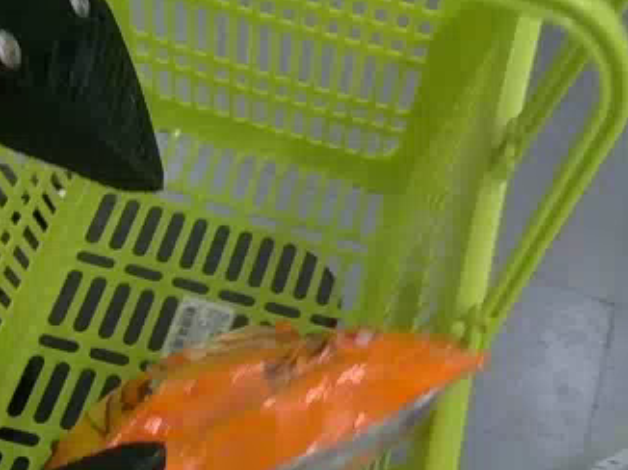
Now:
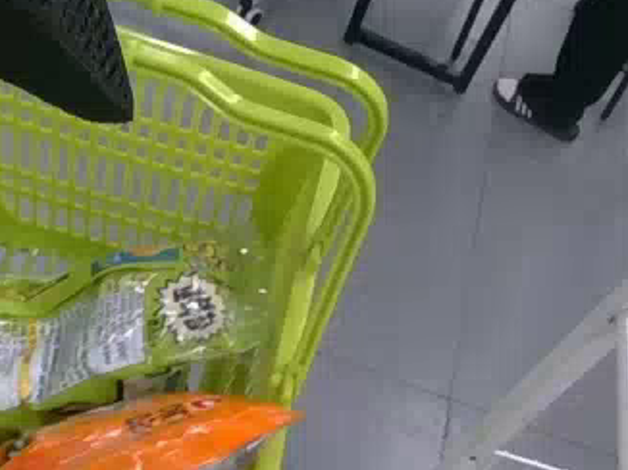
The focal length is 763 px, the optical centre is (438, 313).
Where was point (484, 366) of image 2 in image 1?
out of view
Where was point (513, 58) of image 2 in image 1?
out of view
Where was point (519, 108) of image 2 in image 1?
out of view
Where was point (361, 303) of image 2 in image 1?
[520, 196]
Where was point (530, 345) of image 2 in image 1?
out of view
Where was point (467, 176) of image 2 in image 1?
out of view
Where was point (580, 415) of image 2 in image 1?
out of view
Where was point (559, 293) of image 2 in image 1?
out of view
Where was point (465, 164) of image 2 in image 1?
out of view
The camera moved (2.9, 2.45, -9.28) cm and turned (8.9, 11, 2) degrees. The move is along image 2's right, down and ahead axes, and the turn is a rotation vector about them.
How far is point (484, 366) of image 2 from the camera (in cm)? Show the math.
Match in image 1: out of view, so can't triangulate
Depth ≈ 151.0 cm
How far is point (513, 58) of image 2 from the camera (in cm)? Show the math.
Match in image 1: out of view, so can't triangulate
Depth ≈ 218.2 cm
